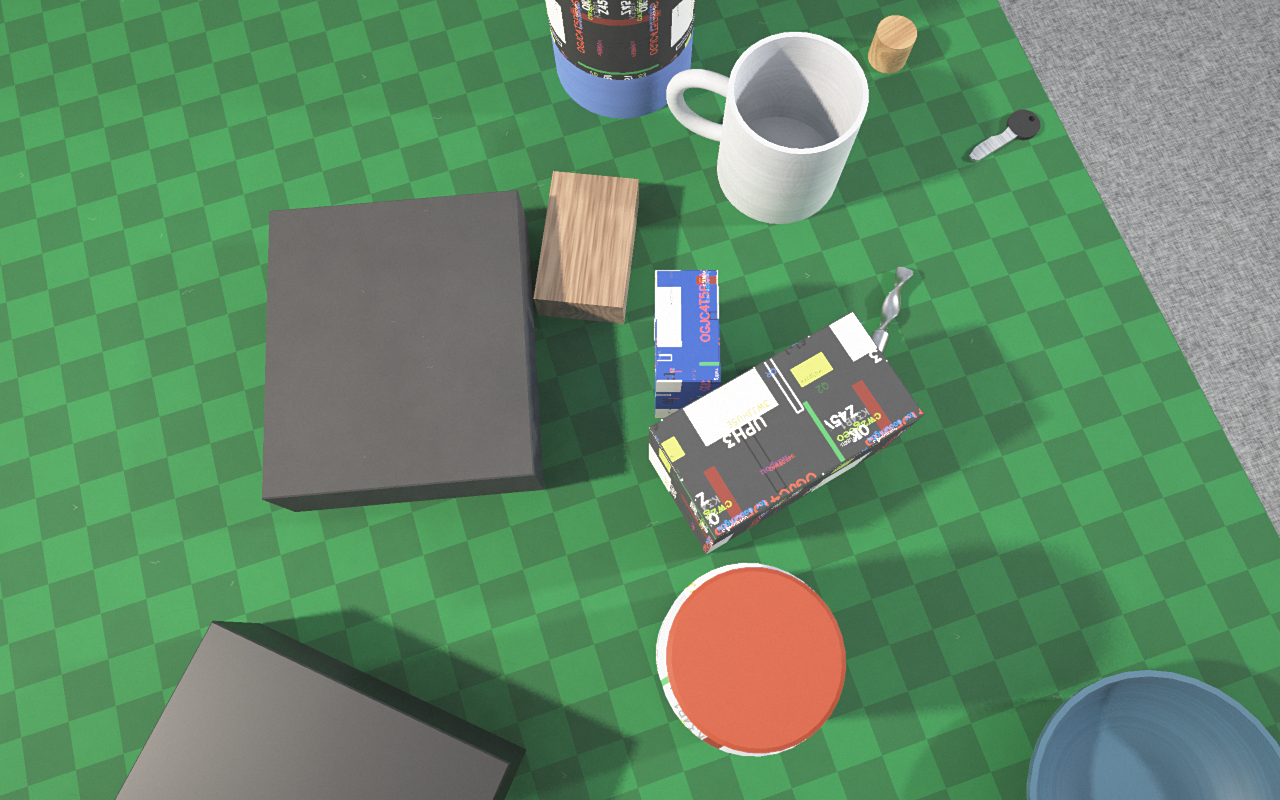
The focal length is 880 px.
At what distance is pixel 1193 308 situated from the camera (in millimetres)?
1464

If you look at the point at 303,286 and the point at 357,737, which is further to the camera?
the point at 303,286

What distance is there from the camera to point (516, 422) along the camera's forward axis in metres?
0.463

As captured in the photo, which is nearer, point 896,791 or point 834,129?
point 896,791

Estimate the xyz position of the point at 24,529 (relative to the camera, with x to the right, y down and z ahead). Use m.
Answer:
(-0.346, 0.073, 0.497)

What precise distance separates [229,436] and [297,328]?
8.5 centimetres

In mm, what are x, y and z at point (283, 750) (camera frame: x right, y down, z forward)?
(-166, 163, 411)

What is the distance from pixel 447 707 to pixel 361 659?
2.12 inches

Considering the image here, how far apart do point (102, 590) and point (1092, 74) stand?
1.705 meters

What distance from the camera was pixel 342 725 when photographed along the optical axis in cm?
41.4

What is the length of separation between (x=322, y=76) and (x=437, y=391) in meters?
0.252

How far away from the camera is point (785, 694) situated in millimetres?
338

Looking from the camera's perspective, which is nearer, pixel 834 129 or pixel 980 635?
pixel 980 635

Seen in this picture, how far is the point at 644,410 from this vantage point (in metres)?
0.512

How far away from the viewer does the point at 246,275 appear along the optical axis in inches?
21.15

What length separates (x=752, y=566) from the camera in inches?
14.54

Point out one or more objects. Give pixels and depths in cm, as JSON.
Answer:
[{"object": "box", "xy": [685, 338], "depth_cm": 44.6}, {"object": "jar", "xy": [751, 659], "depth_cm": 34.1}]

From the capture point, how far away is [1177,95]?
61.86 inches
